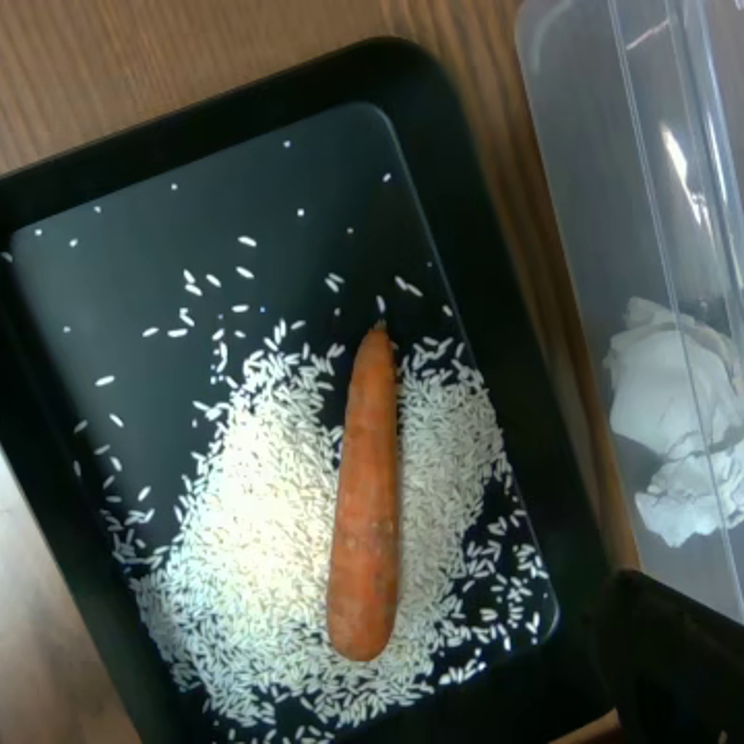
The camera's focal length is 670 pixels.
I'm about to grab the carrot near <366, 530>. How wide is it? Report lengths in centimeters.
2.2 centimeters
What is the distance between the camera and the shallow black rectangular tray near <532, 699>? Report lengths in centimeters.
28.9 centimeters
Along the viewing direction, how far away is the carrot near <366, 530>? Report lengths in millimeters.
256 millimeters
